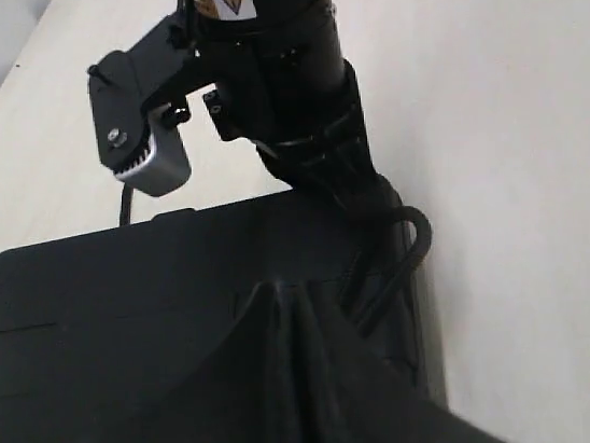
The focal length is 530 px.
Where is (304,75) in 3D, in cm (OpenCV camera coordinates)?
(0.4, -5.6, 20.4)

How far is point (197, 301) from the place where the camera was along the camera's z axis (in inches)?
10.46

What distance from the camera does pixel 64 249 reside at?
0.326m

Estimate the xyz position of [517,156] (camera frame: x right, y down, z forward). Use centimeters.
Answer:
(12.8, -3.7, 30.5)

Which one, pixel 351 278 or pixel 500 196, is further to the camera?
pixel 500 196

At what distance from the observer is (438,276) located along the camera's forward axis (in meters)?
0.286

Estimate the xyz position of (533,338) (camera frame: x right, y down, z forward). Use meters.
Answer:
(0.111, 0.055, 0.251)

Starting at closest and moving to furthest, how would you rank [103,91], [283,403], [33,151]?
[283,403] < [103,91] < [33,151]

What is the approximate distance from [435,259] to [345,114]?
112 millimetres

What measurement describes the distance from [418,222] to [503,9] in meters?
0.208

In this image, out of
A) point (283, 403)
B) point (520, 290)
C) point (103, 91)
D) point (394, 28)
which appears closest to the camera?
point (283, 403)

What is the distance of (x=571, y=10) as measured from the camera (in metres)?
0.349

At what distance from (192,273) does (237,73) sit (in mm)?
116

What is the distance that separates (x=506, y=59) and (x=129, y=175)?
10.30 inches

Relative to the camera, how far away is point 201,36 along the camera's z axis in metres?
0.196

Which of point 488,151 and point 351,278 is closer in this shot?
point 351,278

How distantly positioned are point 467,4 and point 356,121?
0.743ft

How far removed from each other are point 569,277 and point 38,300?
286mm

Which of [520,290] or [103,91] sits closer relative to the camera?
[103,91]

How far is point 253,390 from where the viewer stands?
0.072m

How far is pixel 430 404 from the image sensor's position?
70 millimetres

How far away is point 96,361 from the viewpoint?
26.8 cm

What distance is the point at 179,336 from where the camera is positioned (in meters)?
0.258
